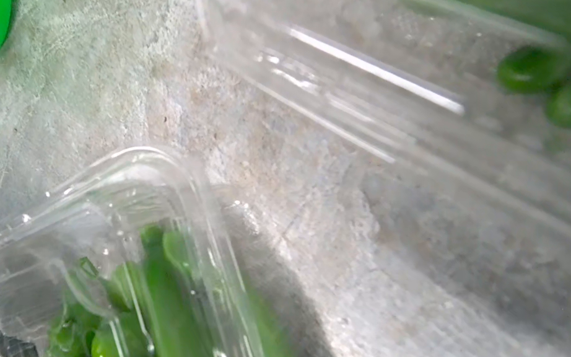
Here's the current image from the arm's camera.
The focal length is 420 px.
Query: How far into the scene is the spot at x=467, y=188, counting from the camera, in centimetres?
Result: ~13.2 centimetres
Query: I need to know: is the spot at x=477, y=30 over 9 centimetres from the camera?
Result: Yes
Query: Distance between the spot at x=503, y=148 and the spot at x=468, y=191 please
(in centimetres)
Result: ~1.3 centimetres
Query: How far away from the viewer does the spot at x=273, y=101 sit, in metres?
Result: ~0.152 metres
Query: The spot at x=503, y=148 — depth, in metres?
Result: ~0.128 metres
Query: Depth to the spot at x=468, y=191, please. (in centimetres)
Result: ~13.2 centimetres
